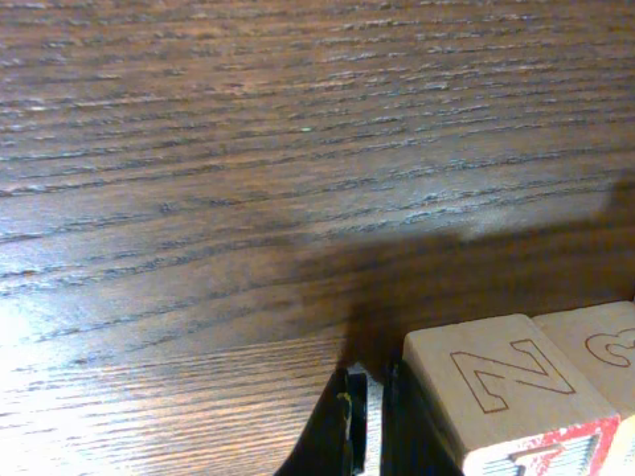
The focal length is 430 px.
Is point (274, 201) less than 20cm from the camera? Yes
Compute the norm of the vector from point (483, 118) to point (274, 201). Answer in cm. 4.0cm
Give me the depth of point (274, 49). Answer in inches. 2.6in
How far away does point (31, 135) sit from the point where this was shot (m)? 0.066m
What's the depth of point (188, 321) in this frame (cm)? 8.3cm
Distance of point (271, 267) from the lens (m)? 0.081m
